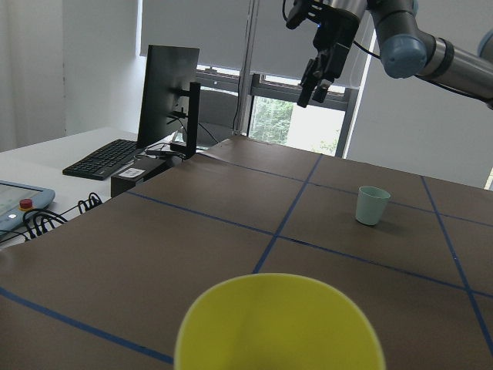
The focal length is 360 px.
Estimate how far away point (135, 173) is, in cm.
108.2
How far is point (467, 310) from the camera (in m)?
0.64
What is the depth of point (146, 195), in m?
0.88
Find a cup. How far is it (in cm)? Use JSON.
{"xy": [373, 198], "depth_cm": 88.1}
